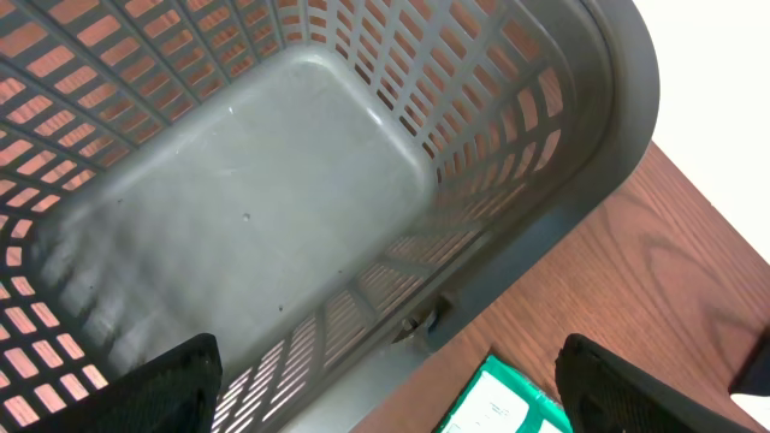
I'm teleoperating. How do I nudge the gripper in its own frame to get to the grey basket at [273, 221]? 0.118 meters to the left / 0.111 meters down / 0.291 meters forward
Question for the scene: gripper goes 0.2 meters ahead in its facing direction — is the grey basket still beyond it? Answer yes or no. Yes
